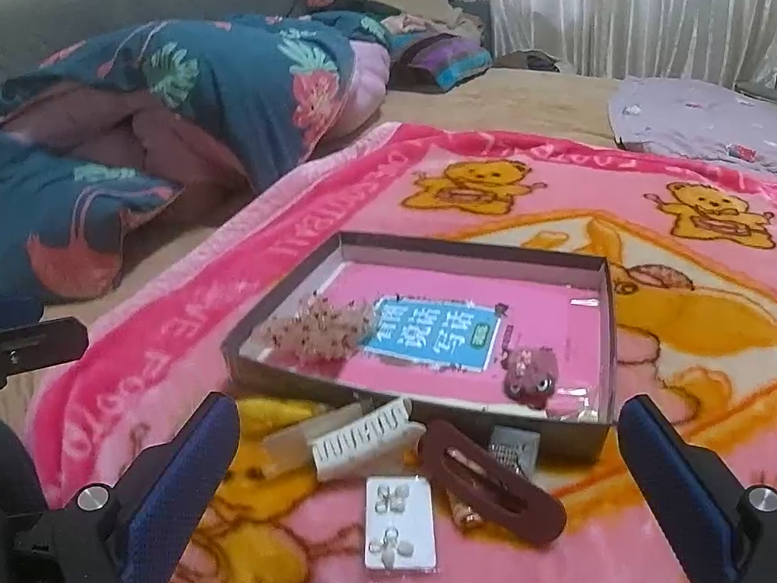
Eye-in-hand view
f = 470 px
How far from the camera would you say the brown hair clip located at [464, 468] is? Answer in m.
0.265
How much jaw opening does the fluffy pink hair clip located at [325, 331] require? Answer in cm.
9.6
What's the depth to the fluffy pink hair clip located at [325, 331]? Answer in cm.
38.3
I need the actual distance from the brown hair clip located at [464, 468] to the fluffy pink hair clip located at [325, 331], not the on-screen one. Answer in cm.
17.4
